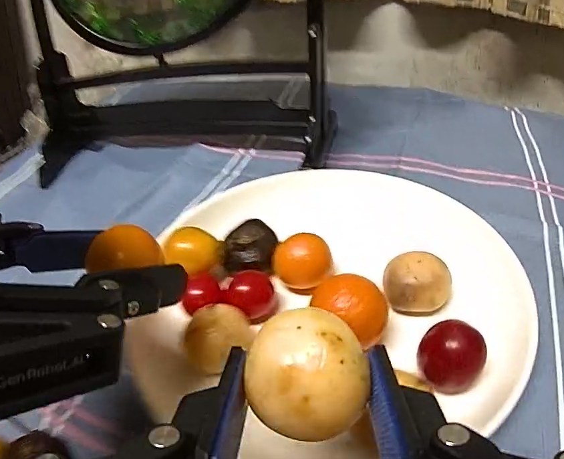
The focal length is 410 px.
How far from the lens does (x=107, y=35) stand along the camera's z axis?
1.316 feet

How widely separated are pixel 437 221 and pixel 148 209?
25.4cm

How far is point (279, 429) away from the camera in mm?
101

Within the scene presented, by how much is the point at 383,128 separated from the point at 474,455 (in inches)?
16.62

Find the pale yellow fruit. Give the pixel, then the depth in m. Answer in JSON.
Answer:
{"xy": [307, 375], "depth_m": 0.097}

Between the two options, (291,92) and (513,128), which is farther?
(291,92)

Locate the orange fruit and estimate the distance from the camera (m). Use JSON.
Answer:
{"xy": [123, 249], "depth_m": 0.160}

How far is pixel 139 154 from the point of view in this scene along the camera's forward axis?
1.536 feet

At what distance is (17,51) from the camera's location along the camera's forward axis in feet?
3.956

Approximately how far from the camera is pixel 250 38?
1034 mm

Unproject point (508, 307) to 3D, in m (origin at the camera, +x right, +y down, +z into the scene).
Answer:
(0.140, 0.047, 0.224)

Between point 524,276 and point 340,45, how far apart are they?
2.947ft

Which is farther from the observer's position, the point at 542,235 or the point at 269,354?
the point at 542,235

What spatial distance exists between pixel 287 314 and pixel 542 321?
0.680 feet

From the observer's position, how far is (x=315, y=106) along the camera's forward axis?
0.381 metres

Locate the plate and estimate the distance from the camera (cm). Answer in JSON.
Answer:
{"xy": [502, 286], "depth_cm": 23.6}

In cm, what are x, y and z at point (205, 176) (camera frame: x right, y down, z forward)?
(-7.9, -5.5, 41.9)

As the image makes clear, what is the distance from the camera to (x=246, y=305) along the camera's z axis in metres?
0.243

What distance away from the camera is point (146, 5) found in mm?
372

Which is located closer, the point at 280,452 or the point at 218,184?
the point at 280,452
